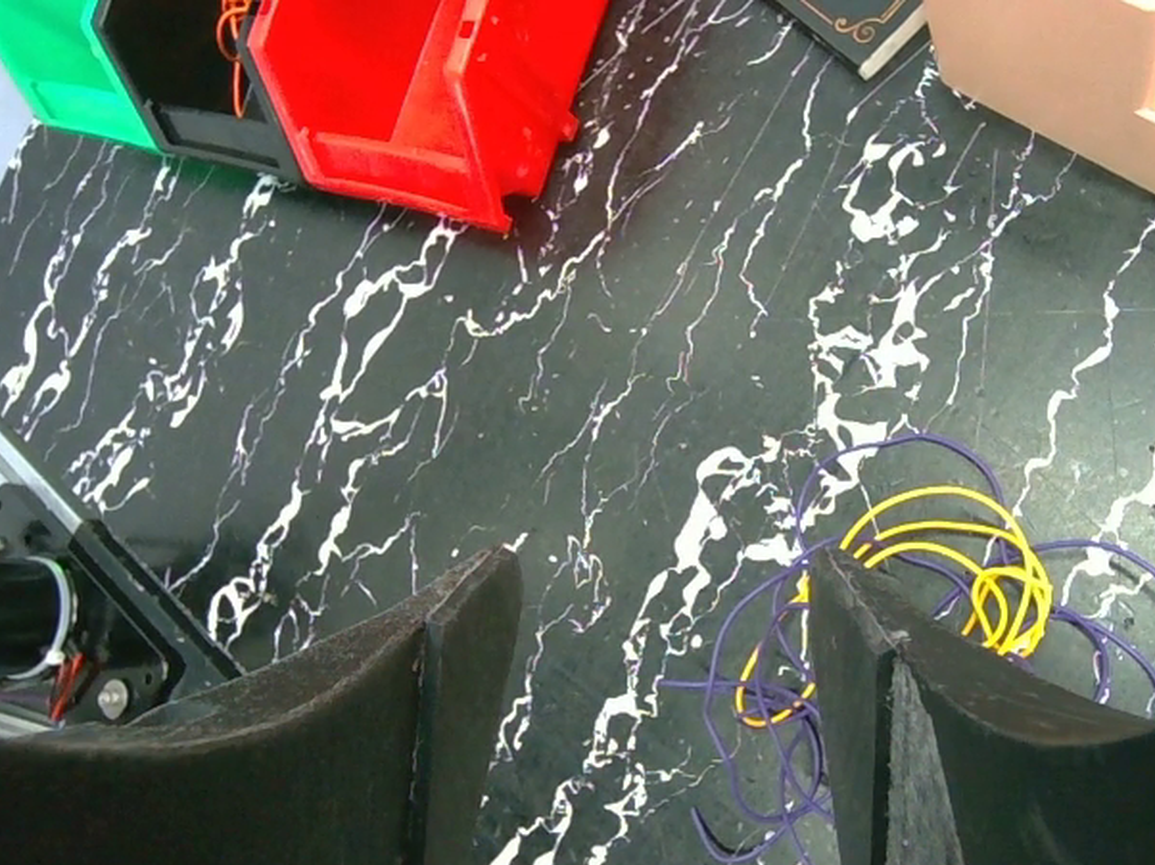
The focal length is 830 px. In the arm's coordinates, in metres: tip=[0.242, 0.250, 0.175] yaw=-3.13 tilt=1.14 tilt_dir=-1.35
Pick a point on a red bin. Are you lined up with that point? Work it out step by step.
Red bin: pixel (421, 87)
Spot straight below the gripper: (861, 607)
Error right in the image ≈ -0.202 m
Error up in the image ≈ 0.259 m
Image right, in the arm's axes = (cos(yaw), sin(yaw)) = (cos(-3.13), sin(-3.13)) = (-1.000, -0.012)
Image up, in the arm's axes = (-sin(yaw), cos(yaw)) = (0.012, -1.000)
Move = error right × image right + error up × image up = -0.202 × (-1.000, -0.012) + 0.259 × (0.012, -1.000) = (0.205, -0.257) m
Target = tip + move = (0.242, 0.250) + (0.205, -0.257) = (0.447, -0.007) m
Length of the move = √(0.205² + (-0.257)²) = 0.329 m
Lined up (within 0.02 m)? 0.329 ≥ 0.02, so no
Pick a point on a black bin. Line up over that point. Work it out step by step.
Black bin: pixel (177, 94)
Spot straight below the gripper: (861, 607)
Error right in the image ≈ -0.334 m
Error up in the image ≈ 0.271 m
Image right, in the arm's axes = (cos(yaw), sin(yaw)) = (cos(-3.13), sin(-3.13)) = (-1.000, -0.012)
Image up, in the arm's axes = (-sin(yaw), cos(yaw)) = (0.012, -1.000)
Move = error right × image right + error up × image up = -0.334 × (-1.000, -0.012) + 0.271 × (0.012, -1.000) = (0.337, -0.267) m
Target = tip + move = (0.242, 0.250) + (0.337, -0.267) = (0.579, -0.017) m
Length of the move = √(0.337² + (-0.267)²) = 0.430 m
Lined up before the move (within 0.02 m)? 0.430 ≥ 0.02, so no
